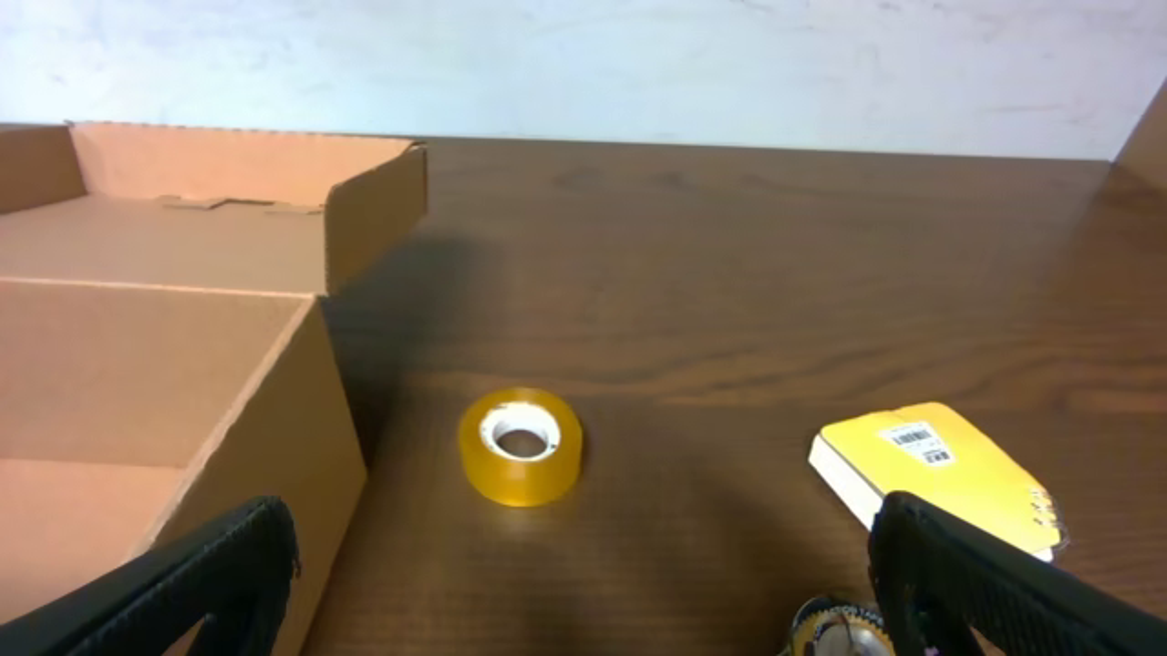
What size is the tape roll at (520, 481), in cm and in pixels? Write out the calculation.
True size ≈ 5.3 cm
Edge pixels: (460, 447), (580, 447)
Apparent size = 580 − 460 = 120 px
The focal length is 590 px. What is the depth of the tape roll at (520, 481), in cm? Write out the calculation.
Depth = focal length × true size / apparent size = 590 × 5.3 / 120 = 26.1 cm
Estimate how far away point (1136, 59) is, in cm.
53.2
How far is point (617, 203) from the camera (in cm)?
47.7
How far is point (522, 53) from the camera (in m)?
0.53
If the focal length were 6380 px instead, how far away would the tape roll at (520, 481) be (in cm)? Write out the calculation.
Depth = focal length × true size / apparent size = 6380 × 5.3 / 120 = 281.8 cm
